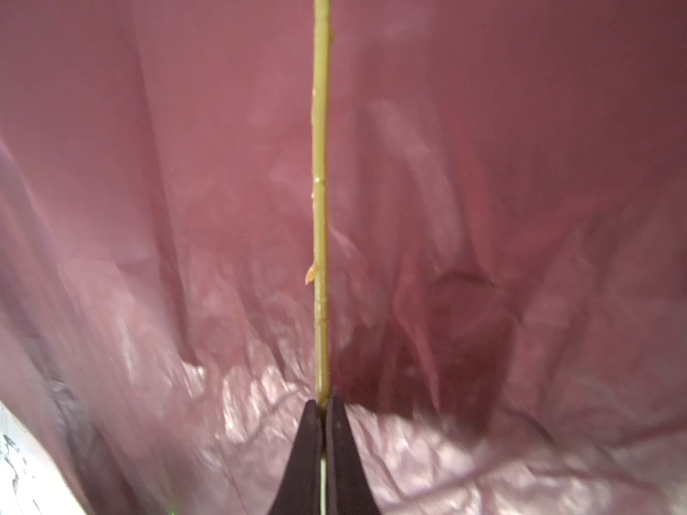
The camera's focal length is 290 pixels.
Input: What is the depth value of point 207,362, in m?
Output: 0.140
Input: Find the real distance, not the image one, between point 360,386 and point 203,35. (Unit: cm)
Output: 14.1
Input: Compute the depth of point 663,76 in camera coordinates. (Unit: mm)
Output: 72
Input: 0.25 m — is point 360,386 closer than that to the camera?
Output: Yes
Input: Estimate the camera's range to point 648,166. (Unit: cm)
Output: 7.6
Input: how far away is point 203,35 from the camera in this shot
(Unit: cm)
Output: 10.7
